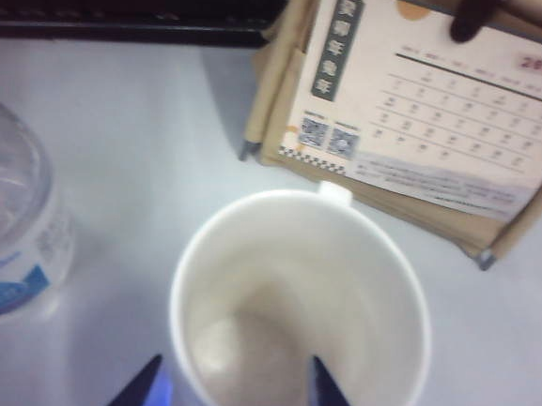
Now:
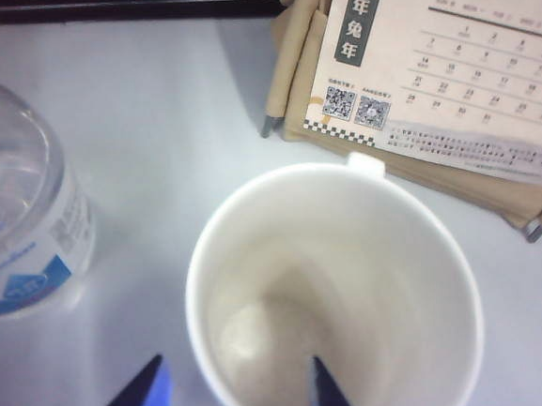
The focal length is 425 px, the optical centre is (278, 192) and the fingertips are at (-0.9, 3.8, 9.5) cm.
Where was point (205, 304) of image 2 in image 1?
[186, 317]
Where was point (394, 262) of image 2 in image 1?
[356, 282]
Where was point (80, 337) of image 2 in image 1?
[55, 345]
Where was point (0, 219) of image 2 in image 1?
out of view
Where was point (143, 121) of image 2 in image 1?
[125, 140]
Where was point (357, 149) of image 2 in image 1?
[328, 176]
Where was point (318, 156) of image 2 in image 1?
[292, 181]
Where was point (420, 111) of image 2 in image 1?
[386, 145]
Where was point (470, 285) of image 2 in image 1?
[420, 303]
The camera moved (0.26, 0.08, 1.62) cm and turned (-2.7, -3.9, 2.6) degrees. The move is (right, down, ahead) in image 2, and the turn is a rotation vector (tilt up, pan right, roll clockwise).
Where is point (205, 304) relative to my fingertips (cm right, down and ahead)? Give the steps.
Match in image 1: (186, 317)
Lens distortion: small
With the camera's turn undone = (186, 317) rotated by (2.7, 3.9, -2.6) degrees = (222, 297)
Shift in x = 222 - 205 = 17 px
Pixels from centre = 222 - 278 = -56 px
Depth = (focal length · move right - pixels from centre · move ahead) / shift = (425 · 0.26 - (-56) · 1.62) / 17 = (110.5 - (-90.72)) / 17 = 201.22 / 17 = 11.8 cm
Right of the camera = (x - centre x) · depth / focal length = (205 - 278) · 11.8 / 425 = -2.0 cm
Down from the camera = (y - centre y) · depth / focal length = (304 - 192) · 11.8 / 425 = 3.1 cm
Offset = (right, down, depth) - fingertips = (-2.0, 3.1, 11.8) - (-0.9, 3.8, 9.5) = (-1.1, -0.7, 2.3) cm
Between the fingers? no
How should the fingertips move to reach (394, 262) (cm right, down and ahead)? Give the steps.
Match in image 1: (356, 282)
Lens distortion: small
With the camera's turn undone = (356, 282) rotated by (2.7, 3.9, -2.6) degrees = (389, 258)
Shift in x = 389 - 394 = -5 px, too small to triangulate
Depth by eye ≈ 15.3 cm
Right of the camera = (x - centre x) · depth / focal length = (394 - 278) · 15.3 / 425 = 4.2 cm
Down from the camera = (y - centre y) · depth / focal length = (262 - 192) · 15.3 / 425 = 2.5 cm
Offset = (right, down, depth) - fingertips = (4.2, 2.5, 15.3) - (-0.9, 3.8, 9.5) = (5.1, -1.3, 5.8) cm
Between the fingers? no
